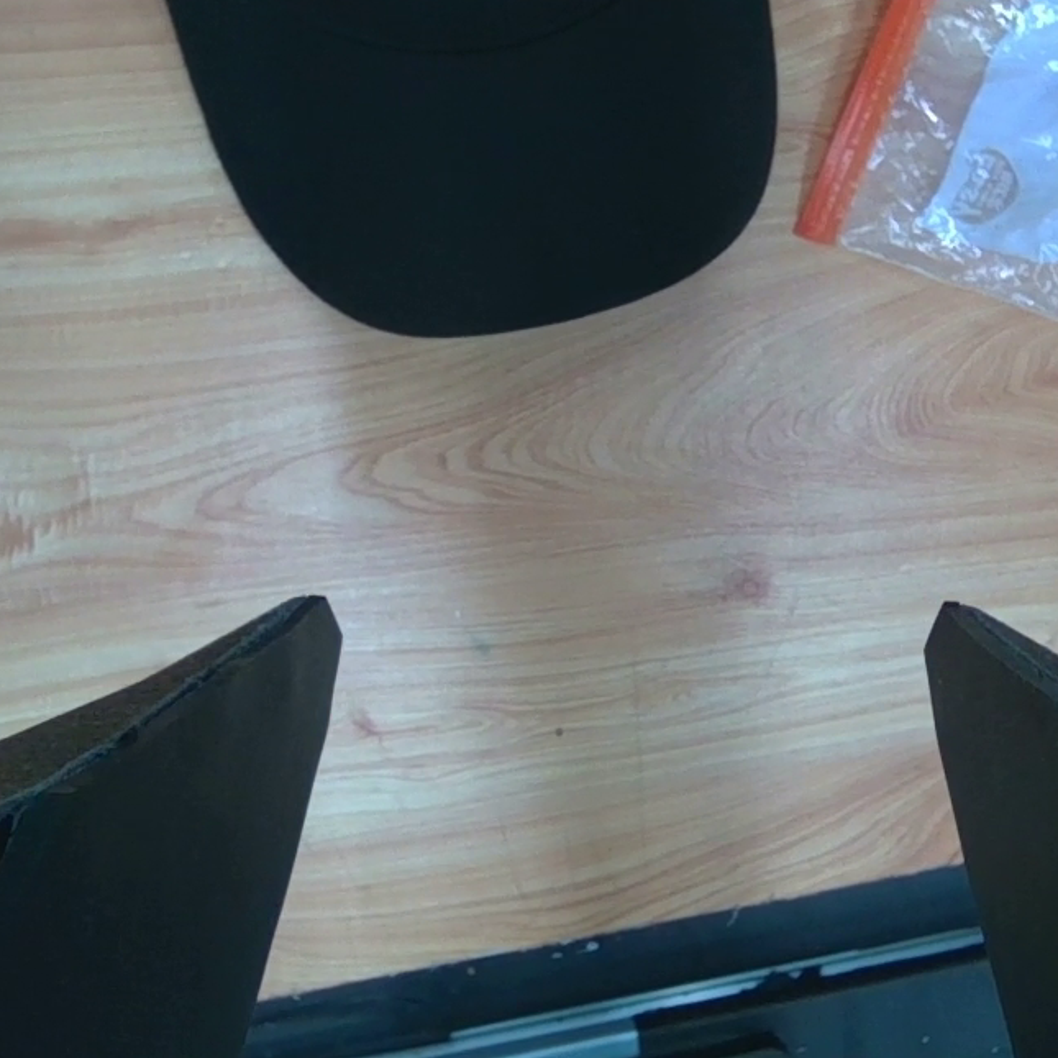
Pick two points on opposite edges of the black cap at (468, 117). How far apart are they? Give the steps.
Actual size ~ 16.7 cm
Opposite edges: (204, 117), (776, 117)
Size in pixels = 776 - 204 = 572 px
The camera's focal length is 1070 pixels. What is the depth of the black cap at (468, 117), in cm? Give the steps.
Distance = focal length * actual size / size in pixels = 1070 * 16.7 / 572 = 31.2 cm
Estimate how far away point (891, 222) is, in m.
0.344
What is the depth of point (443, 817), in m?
0.350
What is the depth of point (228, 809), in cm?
11.1
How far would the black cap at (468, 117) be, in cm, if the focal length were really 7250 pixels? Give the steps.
Distance = focal length * actual size / size in pixels = 7250 * 16.7 / 572 = 211.7 cm
